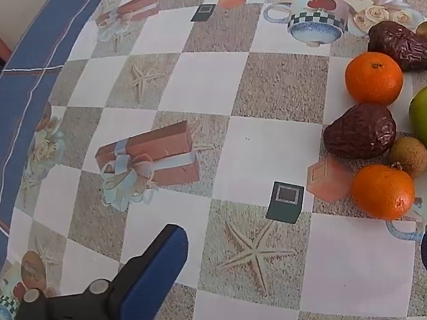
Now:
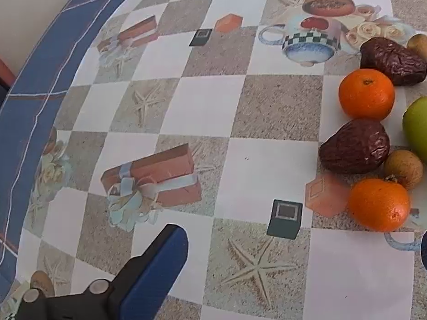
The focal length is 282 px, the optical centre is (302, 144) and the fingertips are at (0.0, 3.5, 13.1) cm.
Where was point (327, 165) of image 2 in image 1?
[331, 148]
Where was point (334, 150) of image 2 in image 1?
[339, 134]
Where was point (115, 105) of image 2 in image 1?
[112, 81]
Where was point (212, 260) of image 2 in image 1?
[208, 243]
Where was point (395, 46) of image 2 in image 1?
[405, 31]
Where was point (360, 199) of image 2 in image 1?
[364, 185]
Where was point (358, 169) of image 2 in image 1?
[362, 154]
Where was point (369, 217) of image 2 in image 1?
[373, 204]
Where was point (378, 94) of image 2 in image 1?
[387, 79]
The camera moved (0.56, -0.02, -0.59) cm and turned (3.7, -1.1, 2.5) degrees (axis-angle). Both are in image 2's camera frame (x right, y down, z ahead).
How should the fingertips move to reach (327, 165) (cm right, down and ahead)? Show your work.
Match in image 1: (331, 148)
Lens distortion: small
With the camera's turn undone = (331, 148) rotated by (-3.7, 1.1, -2.5) degrees = (337, 165)
Parallax in x = 337 - 327 = 10 px
Pixels from centre = 337 - 302 = 35 px
Depth = (focal length * move right - pixels from centre * move ahead) / parallax = (282 * 0.56 - 35 * (-0.59)) / 10 = (157.92 - (-20.65)) / 10 = 178.57 / 10 = 17.9 cm
Right of the camera = (x - centre x) * depth / focal length = (327 - 302) * 17.9 / 282 = 1.6 cm
Down from the camera = (y - centre y) * depth / focal length = (165 - 144) * 17.9 / 282 = 1.3 cm
From the fingertips = (right, down, depth) - fingertips = (1.6, 1.3, 17.9) - (0.0, 3.5, 13.1) = (1.6, -2.2, 4.8) cm
Would closing now pinch that exact spot? no
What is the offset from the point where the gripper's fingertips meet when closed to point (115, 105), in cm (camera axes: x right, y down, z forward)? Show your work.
Match in image 1: (112, 81)
Lens distortion: too large to triangulate
Depth: about 23.6 cm
Right of the camera: about -18.8 cm
Down from the camera: about -3.9 cm
From the fingertips = (right, down, depth) - fingertips = (-18.8, -3.9, 23.6) - (0.0, 3.5, 13.1) = (-18.8, -7.4, 10.5) cm
Would closing now pinch that exact spot? no
